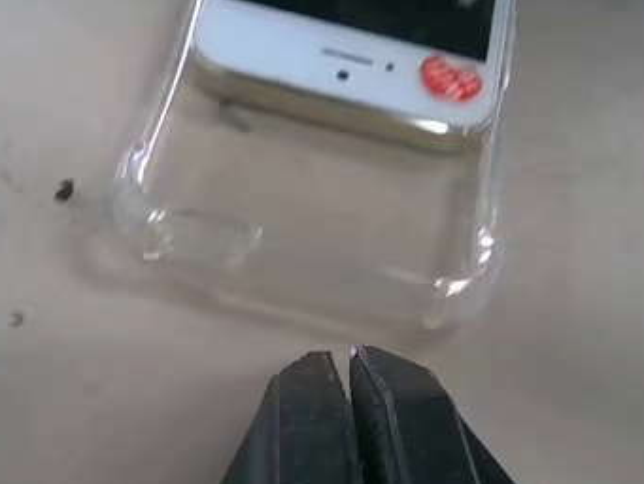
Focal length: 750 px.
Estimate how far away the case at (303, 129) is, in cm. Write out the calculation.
Actual span ≈ 5.9 cm
Edge pixels: (166, 68), (496, 214)
Apparent span = √((496 − 166)² + (214 − 68)²) = 361 px
Distance = focal length × actual span ÷ apparent span = 750 × 5.9 ÷ 361 = 12.3 cm
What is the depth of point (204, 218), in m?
0.113
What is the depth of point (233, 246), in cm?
11.2
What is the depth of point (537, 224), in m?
0.123
